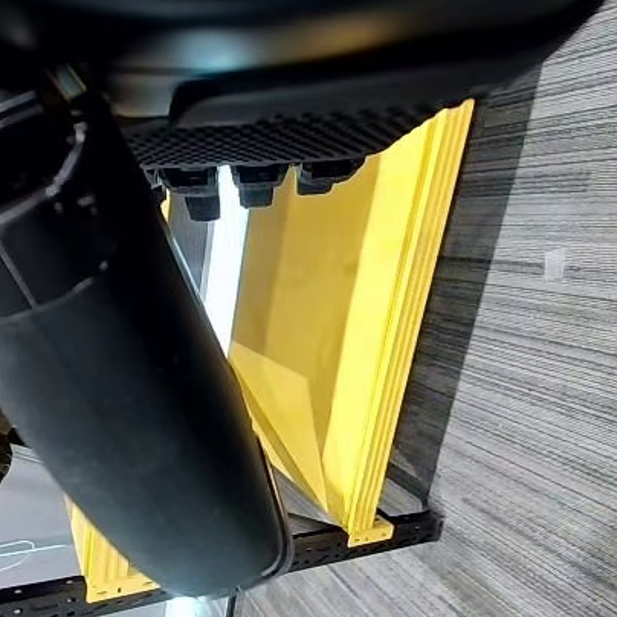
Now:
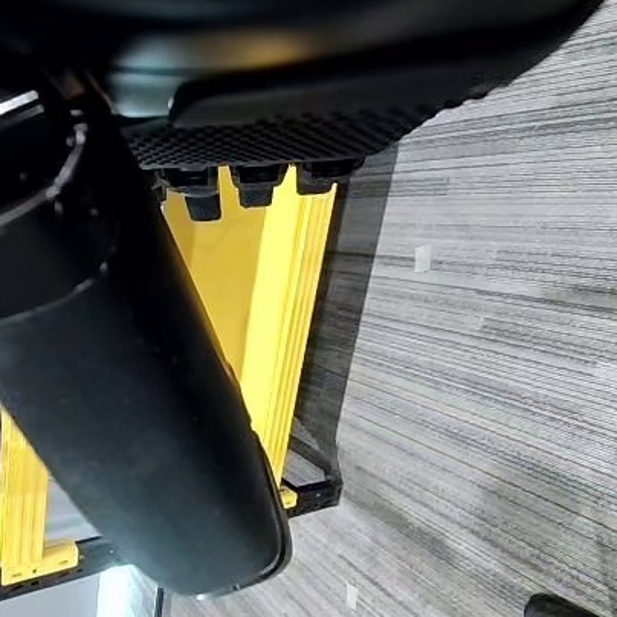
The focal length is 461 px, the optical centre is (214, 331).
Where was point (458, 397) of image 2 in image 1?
[599, 428]
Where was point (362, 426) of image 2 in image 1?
[471, 454]
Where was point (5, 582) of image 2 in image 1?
[90, 600]
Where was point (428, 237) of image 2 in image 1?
[562, 240]
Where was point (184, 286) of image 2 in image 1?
on the gripper
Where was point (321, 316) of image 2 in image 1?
[424, 328]
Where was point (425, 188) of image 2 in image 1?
[558, 184]
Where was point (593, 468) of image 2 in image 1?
out of view
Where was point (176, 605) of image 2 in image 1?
out of view
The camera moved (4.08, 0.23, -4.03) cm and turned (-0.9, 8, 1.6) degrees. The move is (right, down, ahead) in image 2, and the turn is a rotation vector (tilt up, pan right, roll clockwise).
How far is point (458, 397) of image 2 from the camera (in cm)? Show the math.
Match in image 1: (599, 428)
Lens distortion: small
Without the rotation = (599, 428) rotated by (0.9, -8, -1.6) degrees = (502, 403)
Disparity in x = 502 - 458 = 44 px
Pixels from centre = 502 - 214 = 288 px
Depth = (focal length · move right - pixels from centre · move ahead) / disparity = (461 · 4.08 - 288 · (-4.03)) / 44 = (1880.88 - (-1160.64)) / 44 = 3041.52 / 44 = 69.1 cm
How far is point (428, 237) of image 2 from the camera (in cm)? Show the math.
Match in image 1: (562, 240)
Lens distortion: small
Without the rotation = (562, 240) rotated by (0.9, -8, -1.6) degrees = (468, 233)
Disparity in x = 468 - 428 = 40 px
Pixels from centre = 468 - 214 = 254 px
Depth = (focal length · move right - pixels from centre · move ahead) / disparity = (461 · 4.08 - 254 · (-4.03)) / 40 = (1880.88 - (-1023.62)) / 40 = 2904.5 / 40 = 72.6 cm
